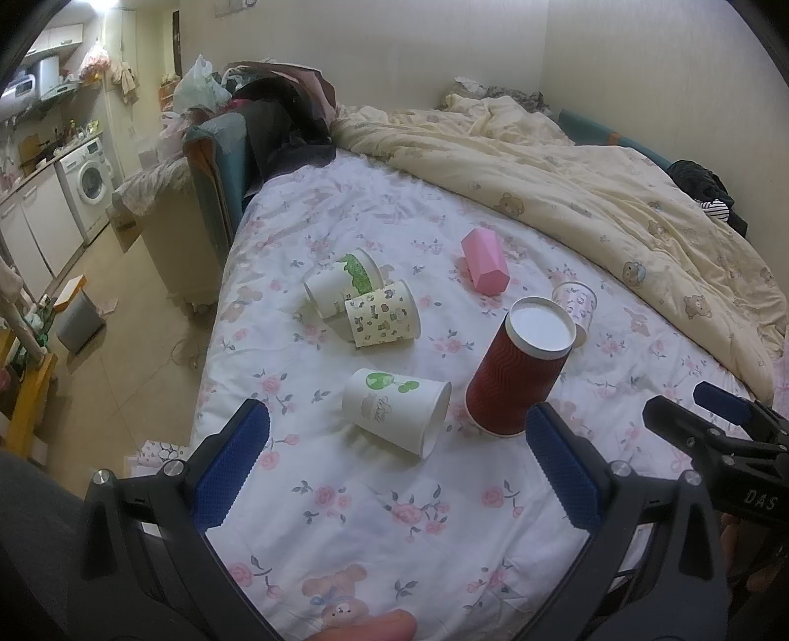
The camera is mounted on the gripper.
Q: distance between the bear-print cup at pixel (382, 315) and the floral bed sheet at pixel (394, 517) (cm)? approximately 20 centimeters
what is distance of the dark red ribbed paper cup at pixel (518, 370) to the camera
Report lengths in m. approximately 0.22 meters
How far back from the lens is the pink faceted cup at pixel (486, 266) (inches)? approximately 16 inches
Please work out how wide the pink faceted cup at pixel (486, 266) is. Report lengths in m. approximately 0.06 meters
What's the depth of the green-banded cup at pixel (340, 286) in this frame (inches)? approximately 14 inches
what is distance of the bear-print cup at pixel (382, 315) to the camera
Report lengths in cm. approximately 32 centimeters
